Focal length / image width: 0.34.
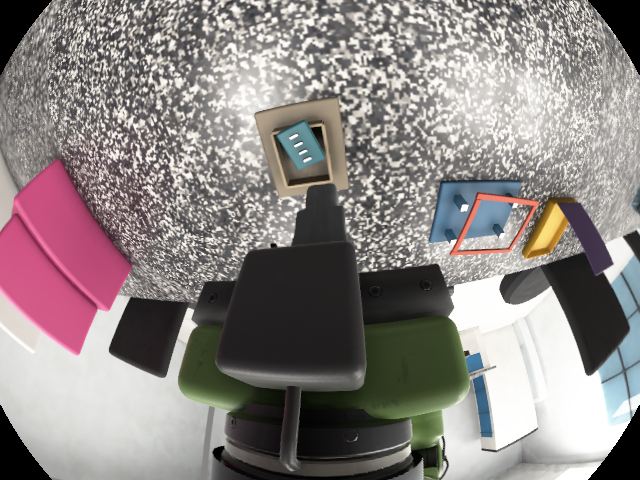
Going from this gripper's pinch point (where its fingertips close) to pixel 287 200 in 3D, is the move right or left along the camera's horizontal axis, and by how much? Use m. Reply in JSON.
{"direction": "left", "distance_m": 0.041}

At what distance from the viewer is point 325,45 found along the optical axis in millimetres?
133

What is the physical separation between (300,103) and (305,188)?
91 mm

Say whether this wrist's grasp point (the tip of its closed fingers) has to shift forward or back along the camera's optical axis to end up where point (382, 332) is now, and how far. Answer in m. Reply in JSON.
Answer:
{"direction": "back", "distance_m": 0.099}

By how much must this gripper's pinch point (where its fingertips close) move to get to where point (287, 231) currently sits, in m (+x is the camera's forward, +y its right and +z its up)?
(0.129, -0.046, -0.018)

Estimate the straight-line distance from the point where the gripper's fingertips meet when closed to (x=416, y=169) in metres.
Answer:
0.130

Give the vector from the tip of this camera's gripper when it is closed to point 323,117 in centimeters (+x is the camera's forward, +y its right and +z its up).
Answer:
(2.0, 0.0, 8.2)

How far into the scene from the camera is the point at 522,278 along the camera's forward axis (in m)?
0.506

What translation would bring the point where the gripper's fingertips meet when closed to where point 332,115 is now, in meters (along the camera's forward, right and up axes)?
(0.018, 0.008, 0.084)

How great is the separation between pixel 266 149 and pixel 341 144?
7.4cm

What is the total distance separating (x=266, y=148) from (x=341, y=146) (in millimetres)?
74

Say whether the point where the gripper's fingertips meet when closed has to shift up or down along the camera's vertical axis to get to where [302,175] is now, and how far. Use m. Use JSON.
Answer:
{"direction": "up", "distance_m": 0.038}

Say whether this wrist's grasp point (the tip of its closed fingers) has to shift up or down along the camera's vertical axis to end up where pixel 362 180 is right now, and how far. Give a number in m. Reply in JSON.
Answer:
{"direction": "up", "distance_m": 0.037}

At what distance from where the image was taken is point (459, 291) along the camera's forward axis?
1799mm

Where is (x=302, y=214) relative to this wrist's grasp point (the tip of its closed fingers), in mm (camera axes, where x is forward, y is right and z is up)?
(-34, -13, -14)

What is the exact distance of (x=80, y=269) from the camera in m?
0.218

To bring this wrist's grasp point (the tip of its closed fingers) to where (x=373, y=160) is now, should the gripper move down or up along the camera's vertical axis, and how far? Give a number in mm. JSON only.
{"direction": "up", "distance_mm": 54}

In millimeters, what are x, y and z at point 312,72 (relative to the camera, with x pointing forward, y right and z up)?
(152, -7, 148)

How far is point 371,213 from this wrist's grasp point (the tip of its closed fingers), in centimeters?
12.1

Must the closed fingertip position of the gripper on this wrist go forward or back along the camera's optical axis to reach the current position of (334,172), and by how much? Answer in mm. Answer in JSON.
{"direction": "forward", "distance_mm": 60}
